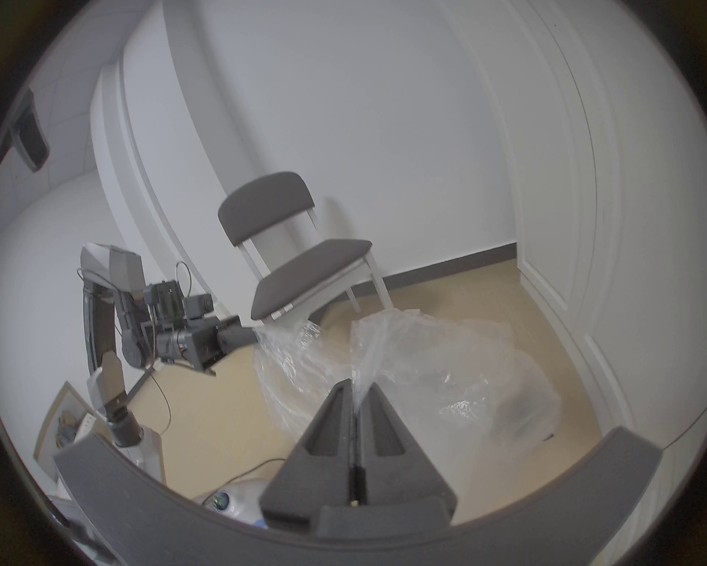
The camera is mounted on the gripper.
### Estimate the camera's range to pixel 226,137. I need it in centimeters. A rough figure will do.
The camera is 69 cm from pixel 226,137.

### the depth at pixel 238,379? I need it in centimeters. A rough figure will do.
94 cm from the camera.

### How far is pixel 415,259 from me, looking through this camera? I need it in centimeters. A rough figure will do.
97 cm from the camera.

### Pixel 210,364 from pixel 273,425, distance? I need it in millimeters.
They're about 639 mm apart.

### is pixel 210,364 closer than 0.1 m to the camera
no

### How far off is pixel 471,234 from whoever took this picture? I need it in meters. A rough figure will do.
It's about 0.82 m away.

